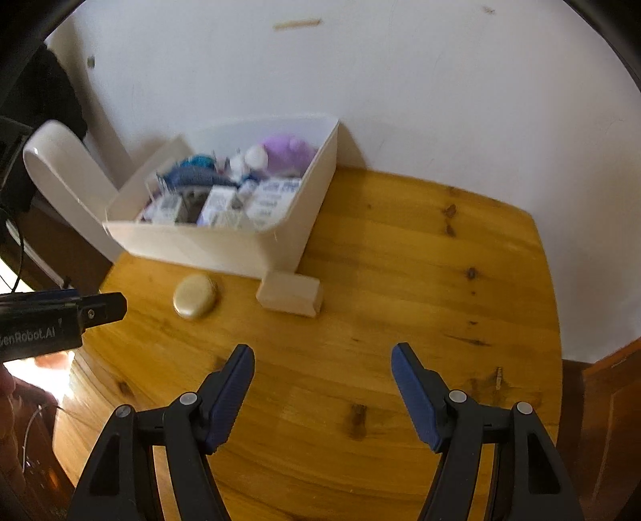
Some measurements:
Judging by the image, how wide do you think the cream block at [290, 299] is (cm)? The cream block at [290, 299]: about 3.8 cm.
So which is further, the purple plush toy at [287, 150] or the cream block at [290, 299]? Probably the purple plush toy.
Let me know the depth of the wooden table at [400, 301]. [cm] 22.9 cm or so.
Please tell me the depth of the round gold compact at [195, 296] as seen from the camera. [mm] The camera is 242 mm from the round gold compact at [195, 296].
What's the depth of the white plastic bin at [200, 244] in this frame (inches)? Approximately 8.8 in.
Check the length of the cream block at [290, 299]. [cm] Estimated 5.8 cm.
